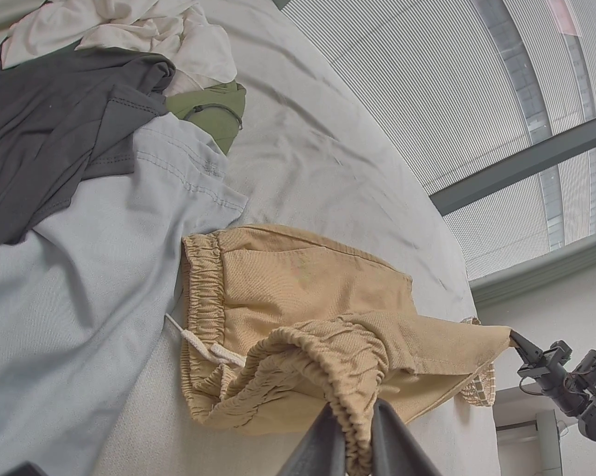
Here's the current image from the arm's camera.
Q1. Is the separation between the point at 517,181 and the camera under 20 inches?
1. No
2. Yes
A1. 1

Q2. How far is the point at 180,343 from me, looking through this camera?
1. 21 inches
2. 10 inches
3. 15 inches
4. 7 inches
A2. 4

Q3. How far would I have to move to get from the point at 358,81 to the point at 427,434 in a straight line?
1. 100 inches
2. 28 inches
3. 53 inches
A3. 3

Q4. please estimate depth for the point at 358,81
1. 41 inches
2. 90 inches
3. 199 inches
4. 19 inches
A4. 1

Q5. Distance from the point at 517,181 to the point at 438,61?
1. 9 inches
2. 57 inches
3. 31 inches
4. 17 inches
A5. 3

